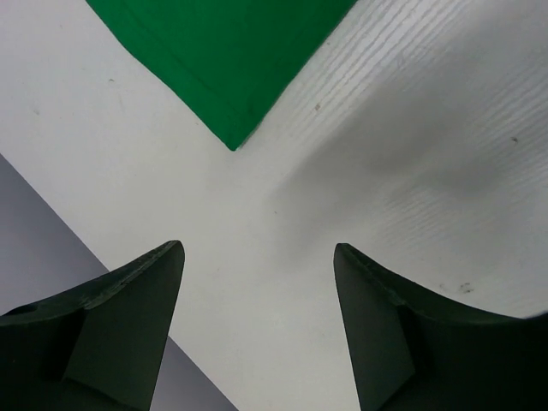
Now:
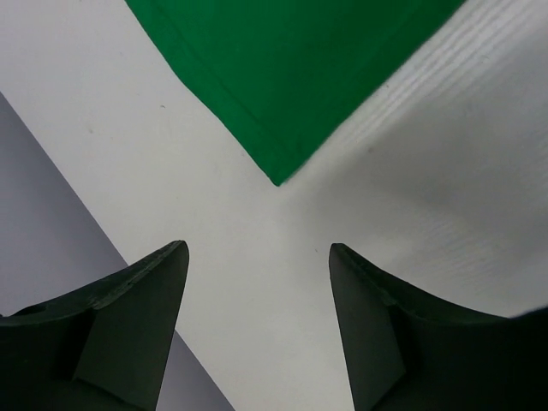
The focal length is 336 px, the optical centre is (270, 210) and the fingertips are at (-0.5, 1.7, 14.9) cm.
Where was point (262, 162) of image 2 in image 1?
[216, 129]
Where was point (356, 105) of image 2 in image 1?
[301, 65]
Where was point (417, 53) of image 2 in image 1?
[352, 9]
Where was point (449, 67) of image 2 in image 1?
[381, 21]
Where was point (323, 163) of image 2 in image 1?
[276, 125]
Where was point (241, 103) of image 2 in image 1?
[190, 70]
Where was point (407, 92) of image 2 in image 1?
[346, 48]
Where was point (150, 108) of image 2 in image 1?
[97, 84]
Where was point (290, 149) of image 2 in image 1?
[242, 113]
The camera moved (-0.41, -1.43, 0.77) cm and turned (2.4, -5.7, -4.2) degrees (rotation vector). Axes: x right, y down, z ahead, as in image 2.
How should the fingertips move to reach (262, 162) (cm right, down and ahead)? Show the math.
Match in image 1: (216, 129)
Lens distortion: small
With the camera's turn undone = (216, 129) rotated by (-2.4, 5.7, 4.2) degrees = (256, 142)
Disparity in y = 142 − 162 = -20 px
Pixels from centre = 142 − 210 = -68 px
Depth = (focal length × move down − pixels from centre × move ahead) ÷ disparity = (336 × (-1.43) − (-68) × 0.77) ÷ (-20) = (-480.48 − (-52.36)) ÷ (-20) = -428.12 ÷ (-20) = 21.4 cm
Right of the camera = (x − centre x) × depth ÷ focal length = (262 − 270) × 21.4 ÷ 336 = -0.5 cm
Down from the camera = (y − centre y) × depth ÷ focal length = (162 − 210) × 21.4 ÷ 336 = -3.1 cm
Offset = (right, down, depth) − fingertips = (-0.5, -3.1, 21.4) − (-0.5, 1.7, 14.9) = (0.0, -4.8, 6.5) cm
If I closed now, would that point be between the fingertips? no
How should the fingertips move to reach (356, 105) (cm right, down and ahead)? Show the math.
Match in image 1: (301, 65)
Lens distortion: small
With the camera's turn undone = (301, 65) rotated by (-2.4, 5.7, 4.2) degrees = (344, 83)
Disparity in y = 83 − 105 = -22 px
Pixels from centre = 83 − 210 = -127 px
Depth = (focal length × move down − pixels from centre × move ahead) ÷ disparity = (336 × (-1.43) − (-127) × 0.77) ÷ (-22) = (-480.48 − (-97.79)) ÷ (-22) = -382.69 ÷ (-22) = 17.4 cm
Right of the camera = (x − centre x) × depth ÷ focal length = (356 − 270) × 17.4 ÷ 336 = 4.5 cm
Down from the camera = (y − centre y) × depth ÷ focal length = (105 − 210) × 17.4 ÷ 336 = -5.4 cm
Offset = (right, down, depth) − fingertips = (4.5, -5.4, 17.4) − (-0.5, 1.7, 14.9) = (5.0, -7.1, 2.5) cm
If I closed now, would that point be between the fingertips? no
